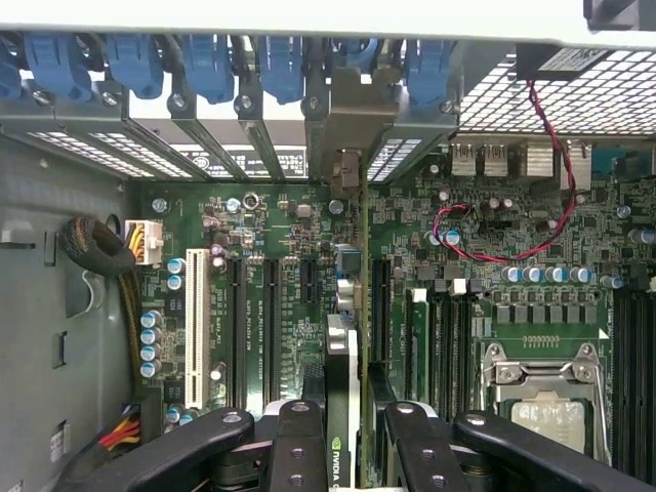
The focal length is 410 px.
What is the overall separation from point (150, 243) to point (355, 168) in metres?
0.120

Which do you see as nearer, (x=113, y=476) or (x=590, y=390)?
(x=113, y=476)

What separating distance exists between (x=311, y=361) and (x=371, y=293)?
0.052 metres

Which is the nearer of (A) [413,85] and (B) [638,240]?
(A) [413,85]

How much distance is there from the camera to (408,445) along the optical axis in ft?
0.279

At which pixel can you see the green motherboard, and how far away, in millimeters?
[267,235], 230 millimeters

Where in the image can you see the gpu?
(346, 349)

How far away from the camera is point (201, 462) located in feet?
0.282

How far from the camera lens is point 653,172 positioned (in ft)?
0.705

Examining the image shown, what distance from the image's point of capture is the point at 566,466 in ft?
0.258

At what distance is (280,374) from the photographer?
0.229 metres

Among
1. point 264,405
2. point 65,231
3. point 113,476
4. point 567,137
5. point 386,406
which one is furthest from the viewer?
point 264,405

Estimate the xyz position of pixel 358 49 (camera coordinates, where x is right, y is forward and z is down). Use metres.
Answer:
(0.009, 0.110, -0.055)

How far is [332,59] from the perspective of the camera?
11.5 cm

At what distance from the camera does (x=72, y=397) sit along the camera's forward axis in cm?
17.6

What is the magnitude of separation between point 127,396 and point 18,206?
12.6cm

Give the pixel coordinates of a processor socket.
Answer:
[538, 396]

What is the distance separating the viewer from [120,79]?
0.361 feet

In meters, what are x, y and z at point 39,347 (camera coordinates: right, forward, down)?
(-0.112, 0.156, 0.038)

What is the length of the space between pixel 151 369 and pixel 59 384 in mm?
55
